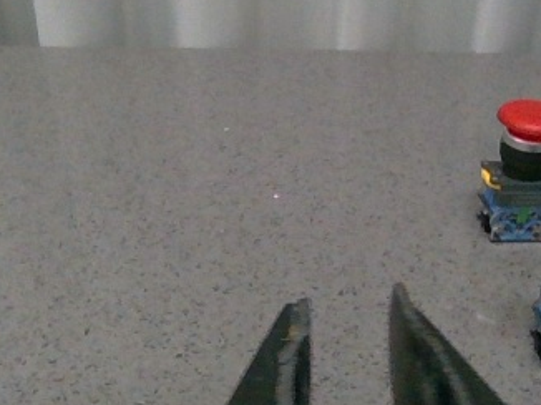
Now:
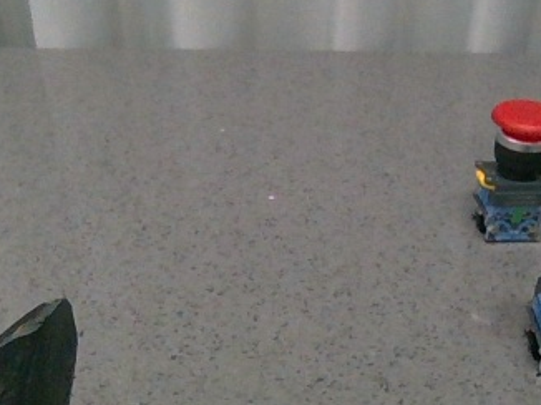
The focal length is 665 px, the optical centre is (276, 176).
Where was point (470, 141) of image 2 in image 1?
[475, 141]
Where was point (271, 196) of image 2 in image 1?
[276, 195]
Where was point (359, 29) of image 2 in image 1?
[363, 28]
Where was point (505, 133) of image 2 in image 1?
[511, 133]
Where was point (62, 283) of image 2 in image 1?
[67, 280]
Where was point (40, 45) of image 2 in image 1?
[44, 43]
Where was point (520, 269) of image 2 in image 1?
[525, 269]
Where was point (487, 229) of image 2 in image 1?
[492, 229]
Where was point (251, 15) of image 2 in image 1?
[255, 15]
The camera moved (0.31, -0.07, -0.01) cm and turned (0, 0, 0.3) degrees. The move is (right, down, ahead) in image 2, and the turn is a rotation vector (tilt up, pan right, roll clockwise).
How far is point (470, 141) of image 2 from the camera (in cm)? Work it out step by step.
Same point in image 1: (475, 141)
Lens distortion: small
With the camera's turn undone = (475, 141) rotated by (0, 0, -0.3) degrees = (475, 140)
Shift in x = 475 − 470 = 5 px, too small to triangulate
Estimated depth ≈ 49.7 cm
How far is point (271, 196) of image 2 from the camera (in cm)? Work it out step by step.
Same point in image 1: (276, 195)
Lens distortion: small
With the camera's turn undone = (276, 195) rotated by (0, 0, -0.3) degrees = (276, 195)
Shift in x = 276 − 271 = 5 px, too small to triangulate
Estimated depth ≈ 42.9 cm
